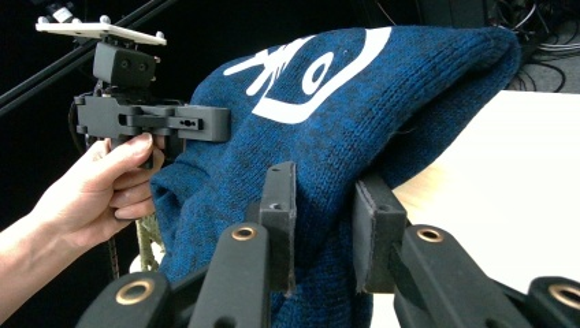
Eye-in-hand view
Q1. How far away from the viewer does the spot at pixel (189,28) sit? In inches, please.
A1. 41.1

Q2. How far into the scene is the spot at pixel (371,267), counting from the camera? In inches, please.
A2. 3.0

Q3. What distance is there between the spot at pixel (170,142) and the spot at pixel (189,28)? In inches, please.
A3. 37.6

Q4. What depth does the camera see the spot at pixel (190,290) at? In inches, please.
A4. 2.5

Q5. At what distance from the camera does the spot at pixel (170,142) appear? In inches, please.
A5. 9.7

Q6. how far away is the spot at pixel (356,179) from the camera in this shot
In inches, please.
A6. 3.5

